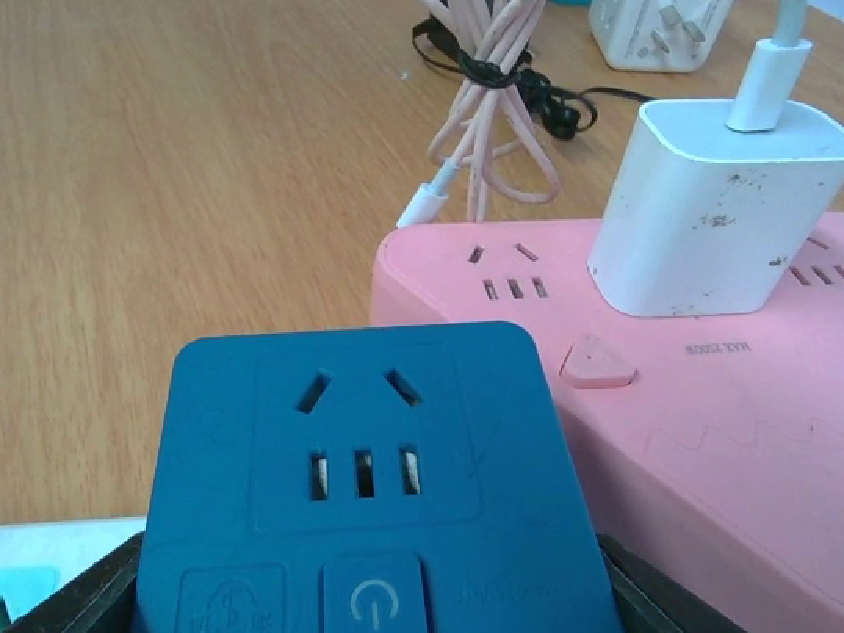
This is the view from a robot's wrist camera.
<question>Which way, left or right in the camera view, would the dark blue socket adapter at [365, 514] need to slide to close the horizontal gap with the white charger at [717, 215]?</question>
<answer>right</answer>
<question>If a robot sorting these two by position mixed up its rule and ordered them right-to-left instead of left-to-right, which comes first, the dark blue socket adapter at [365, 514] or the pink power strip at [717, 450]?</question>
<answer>the pink power strip</answer>
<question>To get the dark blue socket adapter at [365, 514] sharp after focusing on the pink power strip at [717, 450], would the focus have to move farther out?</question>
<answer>no</answer>
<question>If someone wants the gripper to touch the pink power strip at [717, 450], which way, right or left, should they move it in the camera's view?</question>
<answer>right</answer>
